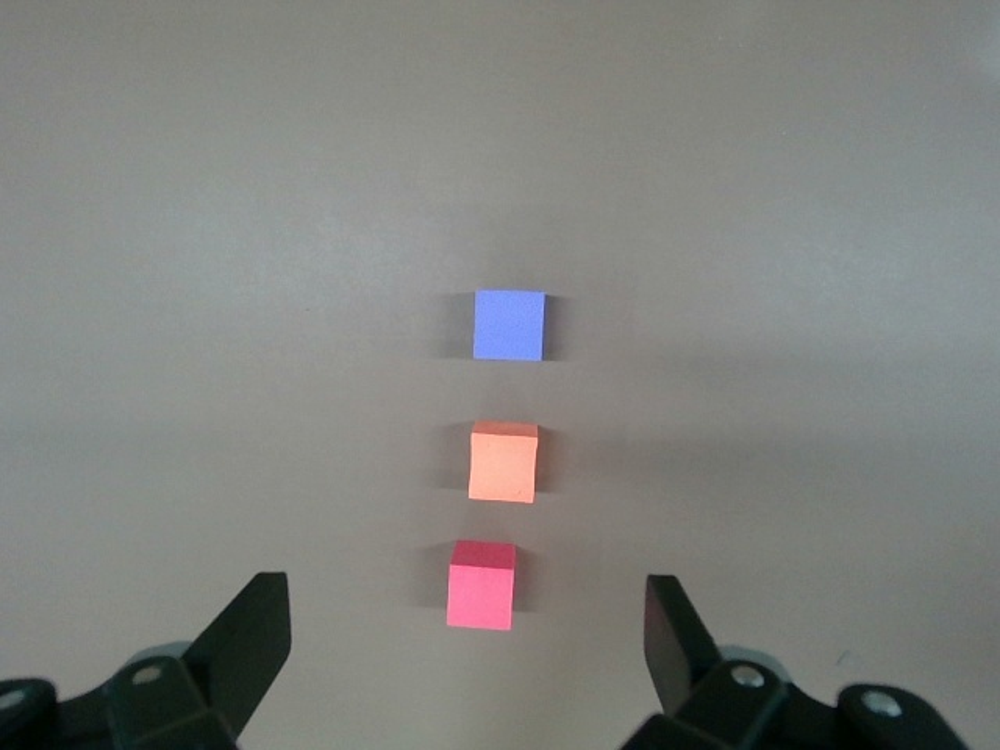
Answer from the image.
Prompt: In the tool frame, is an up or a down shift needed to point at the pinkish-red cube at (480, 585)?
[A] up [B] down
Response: B

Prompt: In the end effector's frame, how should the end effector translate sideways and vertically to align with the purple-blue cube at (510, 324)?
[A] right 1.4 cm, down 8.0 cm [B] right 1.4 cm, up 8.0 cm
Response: B

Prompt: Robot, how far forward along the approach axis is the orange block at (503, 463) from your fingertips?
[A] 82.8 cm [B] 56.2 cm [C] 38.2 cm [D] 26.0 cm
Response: C

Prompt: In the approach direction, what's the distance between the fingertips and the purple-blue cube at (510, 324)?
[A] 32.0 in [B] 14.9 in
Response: B

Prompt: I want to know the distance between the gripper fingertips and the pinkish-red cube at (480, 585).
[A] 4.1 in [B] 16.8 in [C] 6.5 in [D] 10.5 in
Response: B

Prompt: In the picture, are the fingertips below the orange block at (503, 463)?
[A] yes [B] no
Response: A

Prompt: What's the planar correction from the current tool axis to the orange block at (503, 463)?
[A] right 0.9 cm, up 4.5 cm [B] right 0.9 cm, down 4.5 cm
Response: B

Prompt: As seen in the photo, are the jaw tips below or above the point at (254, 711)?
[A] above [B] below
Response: A

